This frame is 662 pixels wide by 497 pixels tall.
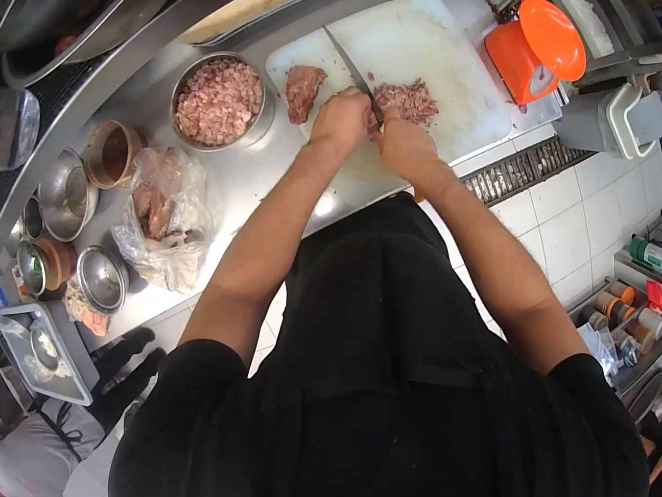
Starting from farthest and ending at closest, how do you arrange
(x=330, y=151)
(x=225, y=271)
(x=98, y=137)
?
(x=98, y=137) > (x=330, y=151) > (x=225, y=271)

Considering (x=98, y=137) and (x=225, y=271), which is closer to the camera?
(x=225, y=271)

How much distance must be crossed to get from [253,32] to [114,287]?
2.218 ft

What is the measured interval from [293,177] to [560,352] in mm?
389

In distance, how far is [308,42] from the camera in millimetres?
468

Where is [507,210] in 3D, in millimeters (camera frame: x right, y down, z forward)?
(924, -203, 1369)

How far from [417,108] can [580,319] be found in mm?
1726

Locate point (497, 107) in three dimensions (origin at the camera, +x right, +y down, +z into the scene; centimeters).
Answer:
(33.4, -28.0, 48.5)

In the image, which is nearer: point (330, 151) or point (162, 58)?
point (330, 151)

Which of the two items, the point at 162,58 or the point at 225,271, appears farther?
the point at 162,58

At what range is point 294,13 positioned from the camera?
1.535 feet

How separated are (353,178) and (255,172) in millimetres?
189

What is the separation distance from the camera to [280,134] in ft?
1.79

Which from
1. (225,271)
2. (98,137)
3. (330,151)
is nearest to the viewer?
(225,271)

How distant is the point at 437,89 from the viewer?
1.596ft

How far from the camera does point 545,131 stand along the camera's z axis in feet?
4.09

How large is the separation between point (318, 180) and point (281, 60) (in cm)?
28.0

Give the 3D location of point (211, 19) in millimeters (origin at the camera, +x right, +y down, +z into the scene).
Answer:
(-229, -468, 442)

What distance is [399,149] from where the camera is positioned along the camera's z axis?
414 mm

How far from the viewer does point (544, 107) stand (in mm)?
493

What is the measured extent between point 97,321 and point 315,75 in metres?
0.80

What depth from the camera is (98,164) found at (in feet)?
1.71

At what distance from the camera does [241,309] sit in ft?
1.07
